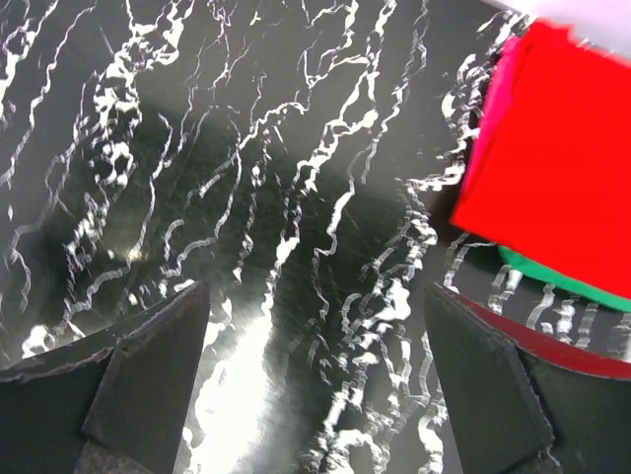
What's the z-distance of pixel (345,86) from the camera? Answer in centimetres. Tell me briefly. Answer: The estimated depth of pixel (345,86) from the camera is 40.6 cm.
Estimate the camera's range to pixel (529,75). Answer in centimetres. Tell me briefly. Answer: From the lens, pixel (529,75) is about 35.6 cm away.
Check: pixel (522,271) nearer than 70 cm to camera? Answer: yes
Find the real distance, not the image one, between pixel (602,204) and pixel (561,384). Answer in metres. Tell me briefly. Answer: Measured point to point, pixel (602,204) and pixel (561,384) are 0.344 m apart.
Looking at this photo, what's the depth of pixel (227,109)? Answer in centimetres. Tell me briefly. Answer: Relative to the camera, pixel (227,109) sits at a depth of 39.3 cm.
